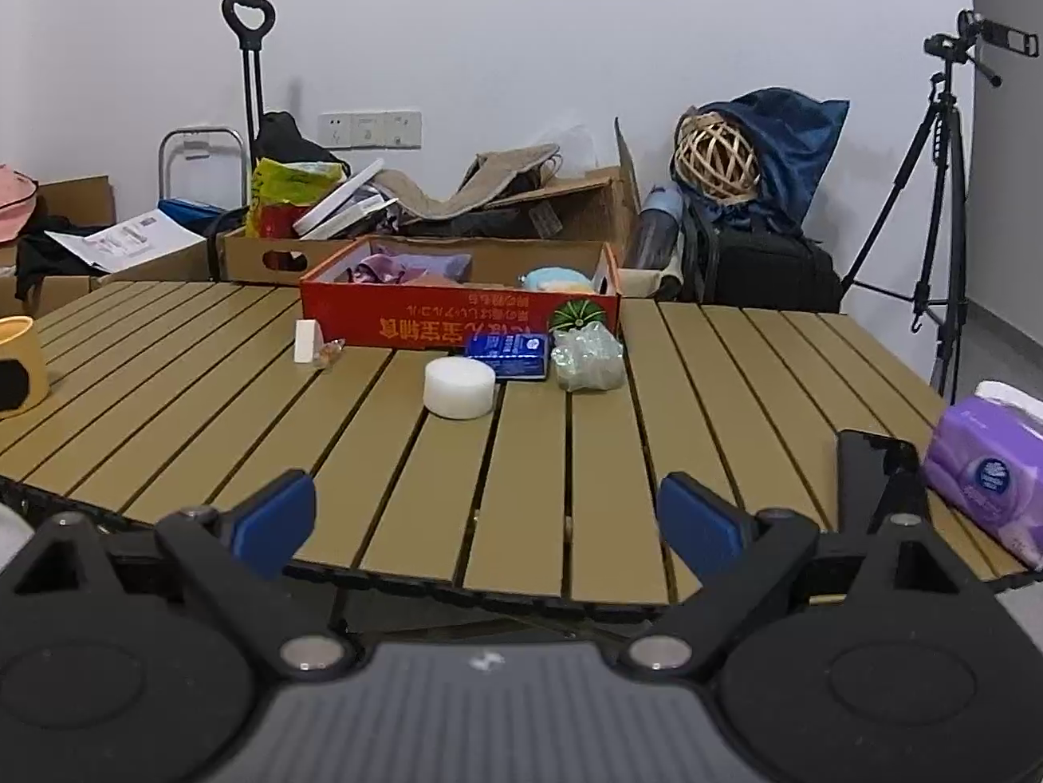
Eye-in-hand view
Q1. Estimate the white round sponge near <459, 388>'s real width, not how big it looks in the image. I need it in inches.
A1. 2.4 in

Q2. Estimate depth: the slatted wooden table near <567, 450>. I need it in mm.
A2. 445 mm

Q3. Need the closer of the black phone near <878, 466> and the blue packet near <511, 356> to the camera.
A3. the black phone

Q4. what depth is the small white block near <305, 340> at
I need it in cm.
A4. 58.3 cm

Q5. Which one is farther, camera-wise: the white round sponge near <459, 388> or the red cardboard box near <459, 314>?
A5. the red cardboard box

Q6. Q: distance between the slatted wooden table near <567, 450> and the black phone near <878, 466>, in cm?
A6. 24.8 cm

